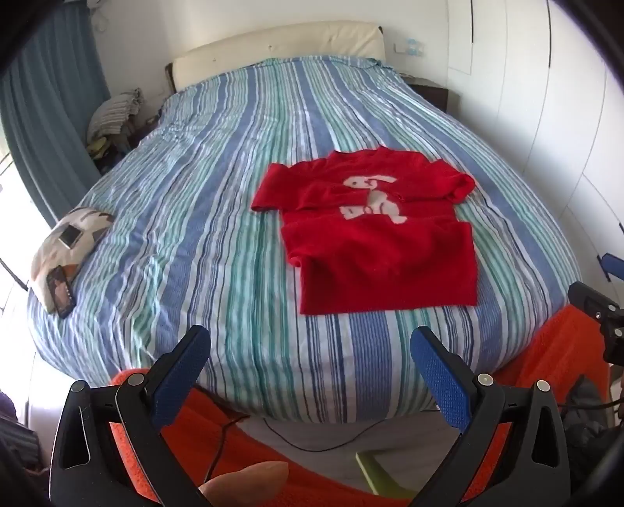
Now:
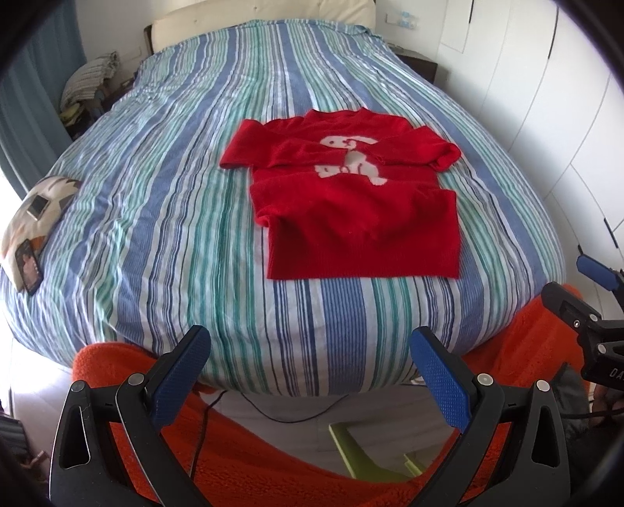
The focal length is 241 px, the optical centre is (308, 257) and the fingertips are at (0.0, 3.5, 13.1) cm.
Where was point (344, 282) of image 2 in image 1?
[371, 316]
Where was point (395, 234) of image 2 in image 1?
[416, 269]
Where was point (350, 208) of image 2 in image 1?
[374, 247]
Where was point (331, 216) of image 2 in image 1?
[357, 255]
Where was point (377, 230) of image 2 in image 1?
[400, 266]
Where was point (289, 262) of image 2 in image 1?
[320, 299]
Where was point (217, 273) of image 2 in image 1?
[253, 309]
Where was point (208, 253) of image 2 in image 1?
[244, 290]
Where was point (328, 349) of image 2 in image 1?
[356, 377]
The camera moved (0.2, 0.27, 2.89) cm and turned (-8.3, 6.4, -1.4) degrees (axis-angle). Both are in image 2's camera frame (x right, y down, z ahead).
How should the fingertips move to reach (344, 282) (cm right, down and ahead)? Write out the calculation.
Match in image 1: (371, 316)
Lens distortion: small
With the camera's turn undone = (371, 316) rotated by (8.3, -6.4, 1.4) degrees = (341, 280)
Disparity in x = 341 - 344 = -3 px, too small to triangulate
Depth: about 27.6 cm
Right of the camera = (x - centre x) * depth / focal length = (344 - 308) * 27.6 / 241 = 4.1 cm
Down from the camera = (y - centre y) * depth / focal length = (282 - 257) * 27.6 / 241 = 2.9 cm
From the fingertips = (right, down, depth) - fingertips = (4.1, 2.9, 27.6) - (0.0, 3.5, 13.1) = (4.1, -0.6, 14.5) cm
Between the fingers? no
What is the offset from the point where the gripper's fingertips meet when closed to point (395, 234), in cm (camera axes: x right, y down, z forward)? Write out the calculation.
Match in image 1: (416, 269)
Lens distortion: too large to triangulate
Depth: about 30.3 cm
Right of the camera: about 11.5 cm
Down from the camera: about -3.1 cm
From the fingertips = (right, down, depth) - fingertips = (11.5, -3.1, 30.3) - (0.0, 3.5, 13.1) = (11.5, -6.6, 17.2) cm
Between the fingers? no
